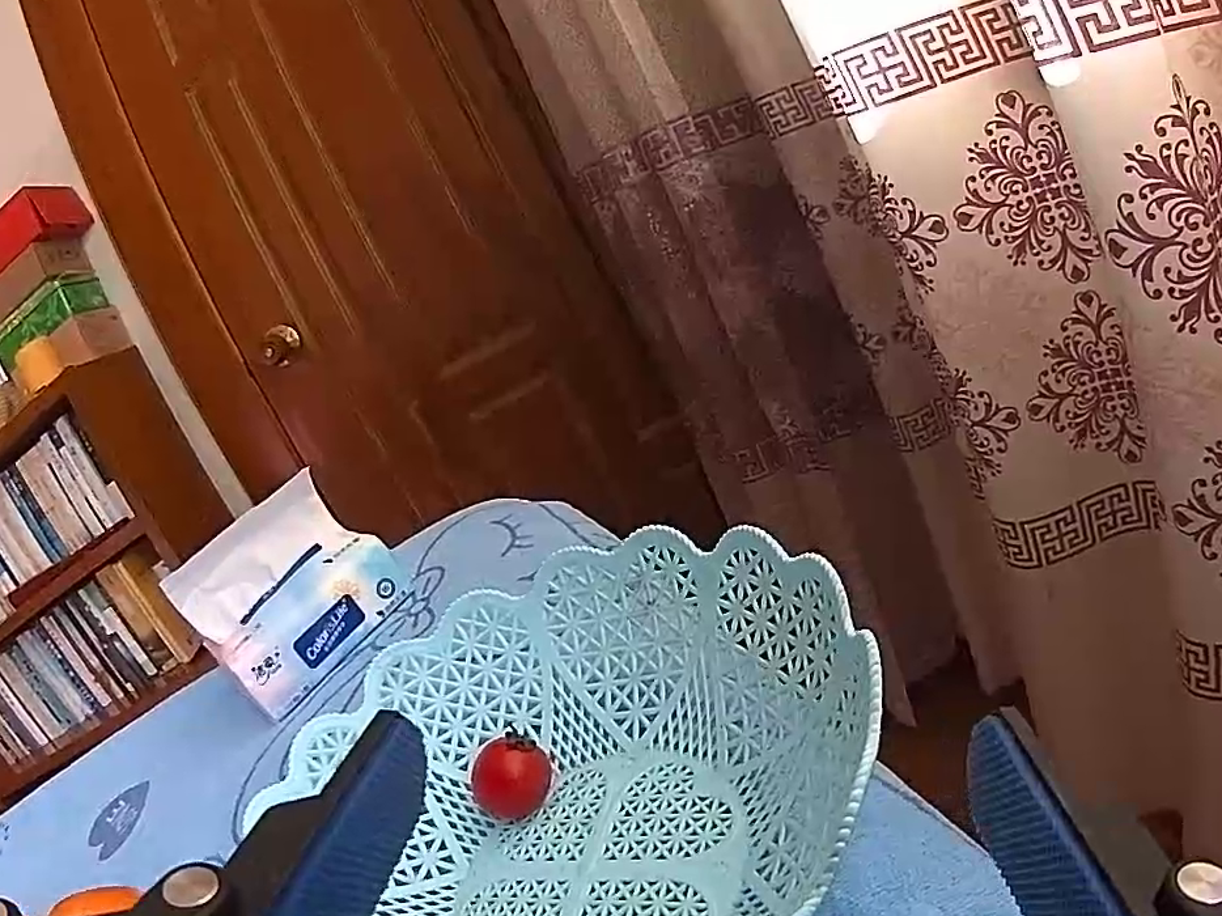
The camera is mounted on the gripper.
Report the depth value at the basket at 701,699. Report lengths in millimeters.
Depth: 269 mm.
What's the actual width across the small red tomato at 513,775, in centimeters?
Probably around 3 cm.
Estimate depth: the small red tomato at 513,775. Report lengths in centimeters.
Roughly 26 cm.
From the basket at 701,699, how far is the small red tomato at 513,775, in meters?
Roughly 0.07 m.
